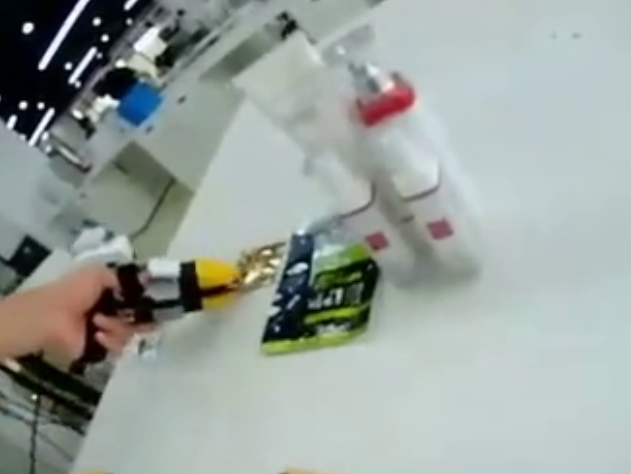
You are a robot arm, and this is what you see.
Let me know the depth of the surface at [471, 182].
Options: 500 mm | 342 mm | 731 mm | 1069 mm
342 mm
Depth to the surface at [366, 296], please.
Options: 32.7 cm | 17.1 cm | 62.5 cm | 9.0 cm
32.7 cm
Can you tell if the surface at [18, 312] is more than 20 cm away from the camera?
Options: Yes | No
Yes
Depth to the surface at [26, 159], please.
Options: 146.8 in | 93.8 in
146.8 in
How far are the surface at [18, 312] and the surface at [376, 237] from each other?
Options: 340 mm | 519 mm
340 mm
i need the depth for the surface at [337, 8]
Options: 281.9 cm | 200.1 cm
200.1 cm
